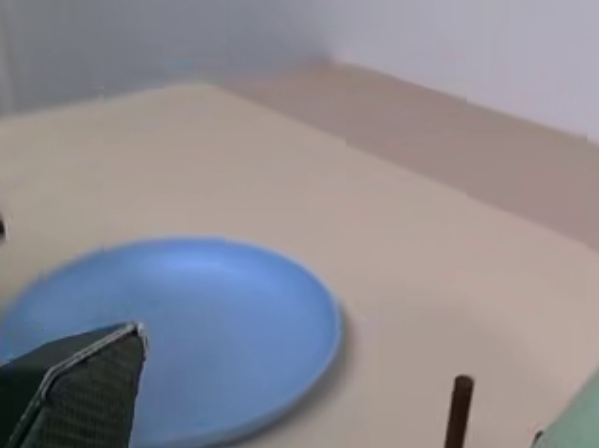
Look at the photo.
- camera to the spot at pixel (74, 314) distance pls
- About 16.6 inches.
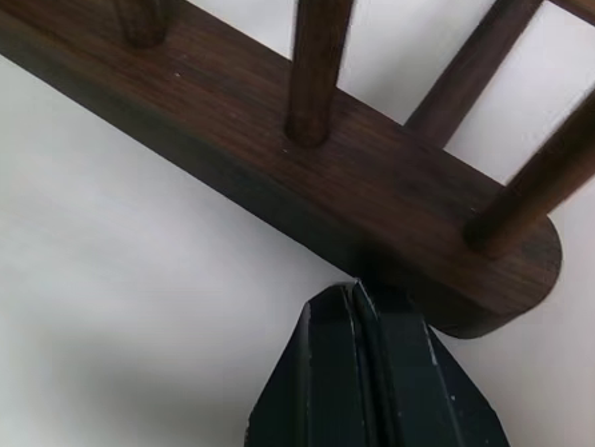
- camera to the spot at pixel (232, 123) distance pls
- About 3.8 inches.
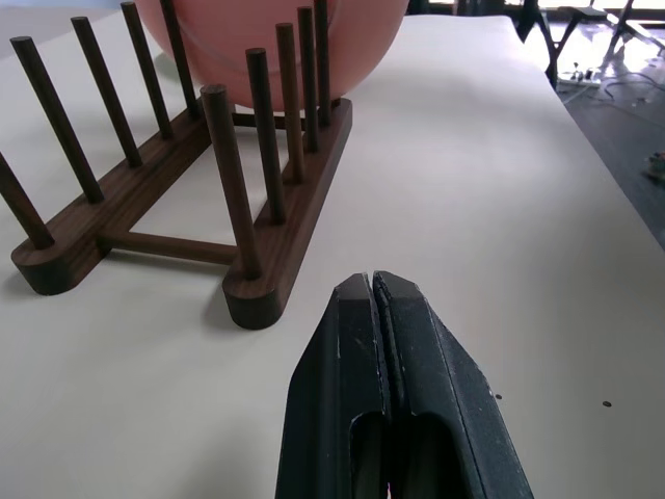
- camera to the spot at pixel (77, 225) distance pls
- About 8.6 inches.
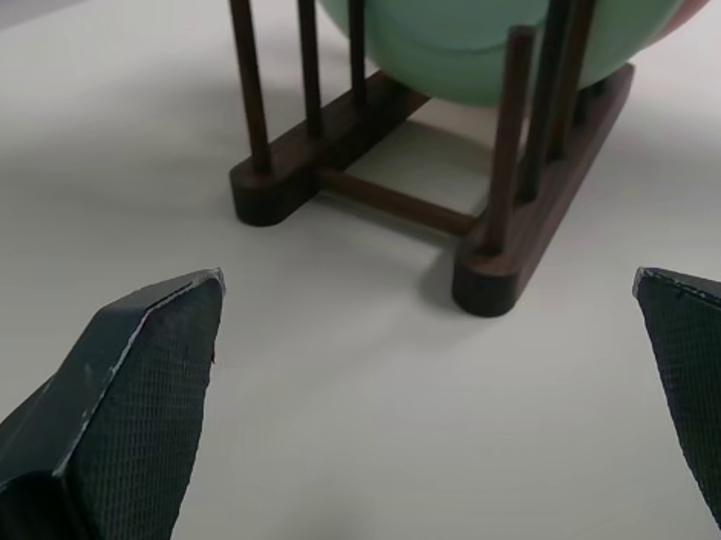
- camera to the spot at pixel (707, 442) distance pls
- About 3.2 inches.
